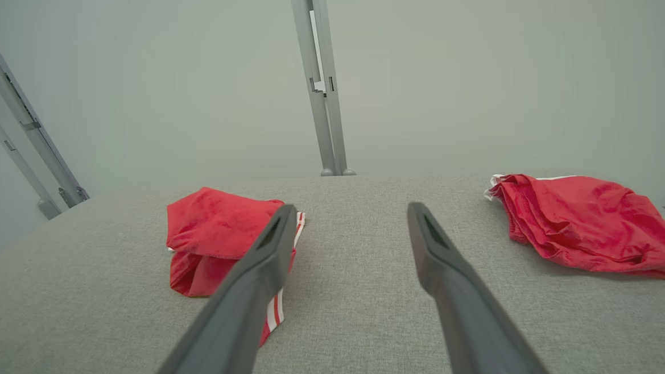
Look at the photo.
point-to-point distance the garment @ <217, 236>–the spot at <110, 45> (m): 0.87
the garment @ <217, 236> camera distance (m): 0.26
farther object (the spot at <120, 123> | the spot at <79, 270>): spot at <120, 123>
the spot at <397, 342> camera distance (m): 0.23
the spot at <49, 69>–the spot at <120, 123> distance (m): 0.26
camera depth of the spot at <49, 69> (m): 0.86
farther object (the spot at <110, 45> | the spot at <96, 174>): spot at <96, 174>
